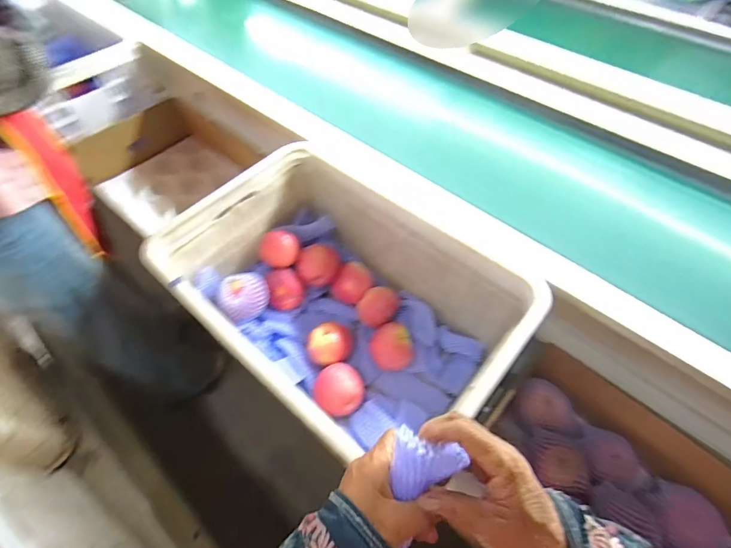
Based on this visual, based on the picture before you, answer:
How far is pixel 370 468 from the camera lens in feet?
0.937

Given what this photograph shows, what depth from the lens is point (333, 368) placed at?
2.173ft

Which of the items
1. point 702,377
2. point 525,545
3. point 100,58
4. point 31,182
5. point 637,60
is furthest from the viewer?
point 637,60

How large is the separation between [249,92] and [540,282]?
69.5cm

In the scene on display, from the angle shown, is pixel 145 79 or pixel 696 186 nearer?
pixel 696 186

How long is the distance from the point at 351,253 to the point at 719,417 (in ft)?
2.194

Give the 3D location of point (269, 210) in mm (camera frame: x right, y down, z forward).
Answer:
(-192, -128, 722)

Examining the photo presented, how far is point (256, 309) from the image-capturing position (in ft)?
2.206

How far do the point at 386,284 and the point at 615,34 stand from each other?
1.341 m

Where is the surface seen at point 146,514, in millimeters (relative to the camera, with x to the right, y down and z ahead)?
(-446, 489, 734)

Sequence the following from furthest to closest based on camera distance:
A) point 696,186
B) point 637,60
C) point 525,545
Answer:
point 637,60 > point 696,186 > point 525,545

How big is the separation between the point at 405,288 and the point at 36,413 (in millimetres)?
786

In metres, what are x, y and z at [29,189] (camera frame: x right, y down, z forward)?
(-0.541, -0.136, 0.580)

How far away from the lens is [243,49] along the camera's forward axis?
5.704ft

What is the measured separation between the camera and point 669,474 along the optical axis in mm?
585

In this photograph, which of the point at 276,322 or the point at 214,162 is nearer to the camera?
the point at 276,322

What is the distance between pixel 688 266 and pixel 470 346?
1.874ft

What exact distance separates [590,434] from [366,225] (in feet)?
1.742

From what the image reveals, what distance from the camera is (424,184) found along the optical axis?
623 mm

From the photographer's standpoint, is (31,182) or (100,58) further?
(100,58)

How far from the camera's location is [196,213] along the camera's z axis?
59.6 cm

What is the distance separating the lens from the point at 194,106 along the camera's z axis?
0.957 m

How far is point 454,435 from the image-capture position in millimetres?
274
